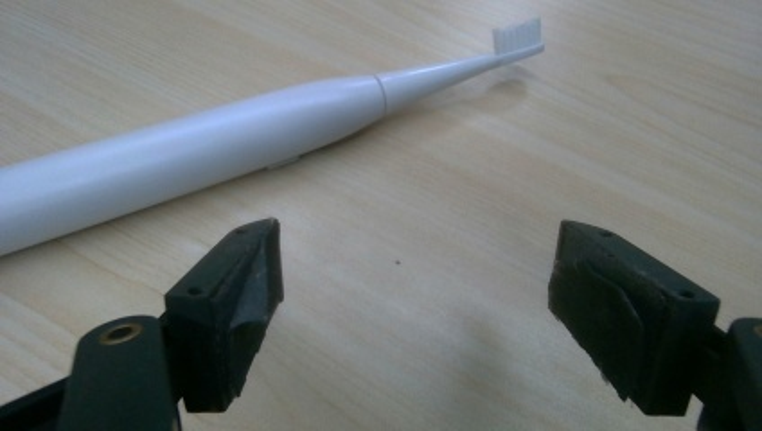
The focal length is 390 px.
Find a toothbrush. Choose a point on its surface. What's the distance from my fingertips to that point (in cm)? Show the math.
Where the fingertips would meet: at (411, 238), depth ≈ 11.2 cm
Toothbrush: at (70, 189), depth ≈ 12.3 cm
Forward = object depth − fingertip depth = 12.3 − 11.2 = 1.1 cm
Right of the fingertips ≈ -10.7 cm
Down from the fingertips ≈ -1.5 cm
Distance = √(forward² + right² + down²) = √(1.1² + (-10.7)² + (-1.5)²) = 10.9 cm
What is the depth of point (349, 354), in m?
0.123
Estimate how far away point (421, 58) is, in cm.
19.0
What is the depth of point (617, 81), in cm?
19.3
